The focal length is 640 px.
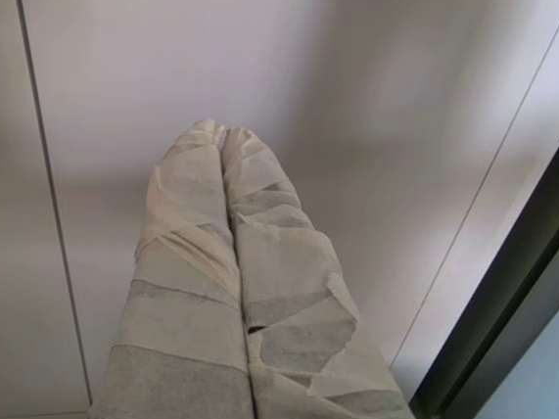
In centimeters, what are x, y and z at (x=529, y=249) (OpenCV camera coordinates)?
(30.6, 4.8, 88.4)

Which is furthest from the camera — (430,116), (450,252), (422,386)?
(422,386)

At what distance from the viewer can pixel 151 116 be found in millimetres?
582

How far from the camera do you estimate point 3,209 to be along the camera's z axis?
0.632m

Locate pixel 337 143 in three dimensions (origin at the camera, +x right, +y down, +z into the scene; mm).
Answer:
(53, -67, 660)

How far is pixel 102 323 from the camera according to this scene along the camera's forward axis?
2.729ft

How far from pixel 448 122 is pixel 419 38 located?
0.119 meters

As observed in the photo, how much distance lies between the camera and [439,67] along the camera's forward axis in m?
0.614

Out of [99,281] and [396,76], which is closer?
[396,76]

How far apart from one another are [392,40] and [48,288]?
48.1 centimetres

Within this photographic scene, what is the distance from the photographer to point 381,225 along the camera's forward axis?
783 millimetres

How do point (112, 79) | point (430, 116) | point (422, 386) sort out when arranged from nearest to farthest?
1. point (112, 79)
2. point (430, 116)
3. point (422, 386)

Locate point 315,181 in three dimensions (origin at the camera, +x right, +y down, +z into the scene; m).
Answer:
(0.034, -0.031, 0.699)

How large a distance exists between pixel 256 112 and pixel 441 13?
0.177 metres

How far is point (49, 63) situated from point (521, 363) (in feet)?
2.399

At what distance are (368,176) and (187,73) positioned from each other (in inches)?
9.74

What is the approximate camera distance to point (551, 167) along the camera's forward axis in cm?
81.8

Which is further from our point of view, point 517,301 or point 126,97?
point 517,301

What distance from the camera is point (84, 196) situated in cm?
64.2

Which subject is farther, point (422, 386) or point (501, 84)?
point (422, 386)

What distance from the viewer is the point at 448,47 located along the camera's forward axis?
0.598m

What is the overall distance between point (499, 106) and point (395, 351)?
1.620 ft

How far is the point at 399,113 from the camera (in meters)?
0.648
